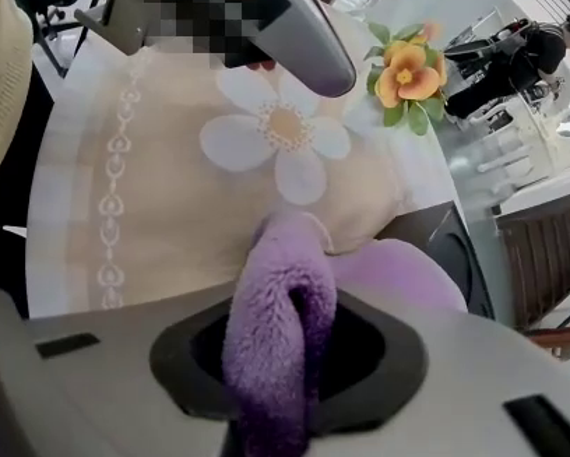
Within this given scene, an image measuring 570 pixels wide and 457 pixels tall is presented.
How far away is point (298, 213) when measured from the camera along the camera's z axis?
19.9 centimetres

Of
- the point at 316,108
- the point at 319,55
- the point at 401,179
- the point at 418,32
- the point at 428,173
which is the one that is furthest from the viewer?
the point at 428,173

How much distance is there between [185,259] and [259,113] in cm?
15.4

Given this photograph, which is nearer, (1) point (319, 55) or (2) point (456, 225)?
(1) point (319, 55)

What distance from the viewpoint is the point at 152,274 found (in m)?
0.15

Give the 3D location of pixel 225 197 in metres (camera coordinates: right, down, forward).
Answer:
(-0.050, -0.025, 0.173)

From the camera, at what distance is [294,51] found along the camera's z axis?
0.258 feet

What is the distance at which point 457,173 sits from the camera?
145.6 cm

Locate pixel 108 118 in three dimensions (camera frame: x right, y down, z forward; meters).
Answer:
(-0.154, -0.084, 0.135)

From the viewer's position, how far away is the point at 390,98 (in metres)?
0.15

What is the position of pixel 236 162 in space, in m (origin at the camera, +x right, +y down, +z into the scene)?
(-0.044, -0.058, 0.180)

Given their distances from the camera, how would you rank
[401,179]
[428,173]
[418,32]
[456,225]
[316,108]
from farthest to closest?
1. [428,173]
2. [401,179]
3. [316,108]
4. [456,225]
5. [418,32]

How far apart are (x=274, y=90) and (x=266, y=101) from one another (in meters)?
0.02

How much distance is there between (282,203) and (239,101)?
11.5cm

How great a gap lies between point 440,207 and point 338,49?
7.43 inches

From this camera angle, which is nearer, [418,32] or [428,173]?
[418,32]

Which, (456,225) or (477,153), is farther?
(477,153)

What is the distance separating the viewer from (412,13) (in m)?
0.39

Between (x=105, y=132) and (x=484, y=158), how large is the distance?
122.59 inches

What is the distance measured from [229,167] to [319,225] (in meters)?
0.10

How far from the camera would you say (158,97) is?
0.505 ft

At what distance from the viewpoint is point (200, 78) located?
0.563ft

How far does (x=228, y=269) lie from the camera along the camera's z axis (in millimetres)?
169
